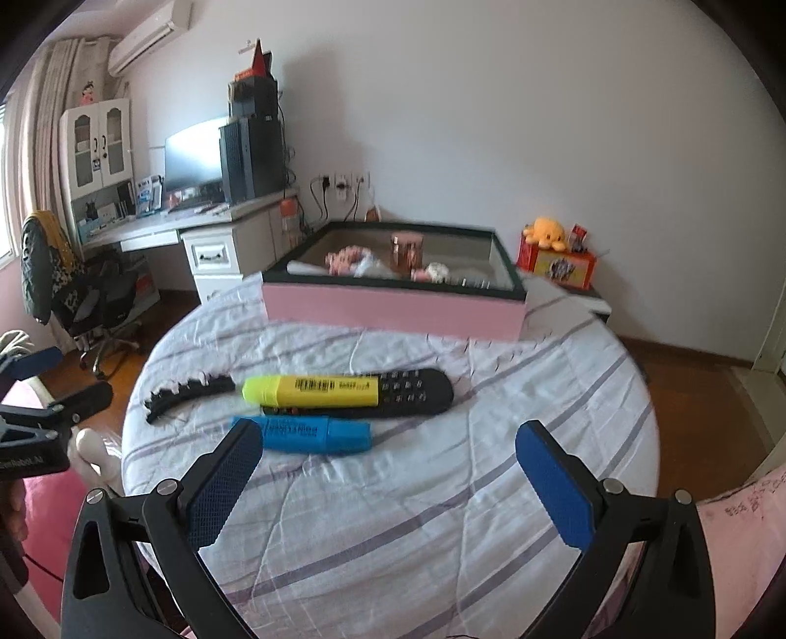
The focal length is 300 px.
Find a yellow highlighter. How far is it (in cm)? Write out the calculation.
Pixel: (276, 391)
Edges: (310, 375), (310, 408)
Size in the image = 408 - 375 = 33 px
True size ≈ 2.4 cm
Distance from the camera = focal length * true size / size in the image = 300 * 2.4 / 33 = 21.8 cm
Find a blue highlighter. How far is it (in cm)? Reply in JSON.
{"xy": [307, 435], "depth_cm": 18.6}
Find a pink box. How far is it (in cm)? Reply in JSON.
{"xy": [487, 311], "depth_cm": 28.0}
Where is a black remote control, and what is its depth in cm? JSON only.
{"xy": [407, 393], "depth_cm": 22.1}
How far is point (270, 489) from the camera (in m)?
0.162
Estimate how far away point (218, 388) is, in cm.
22.7
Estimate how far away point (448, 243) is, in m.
0.471
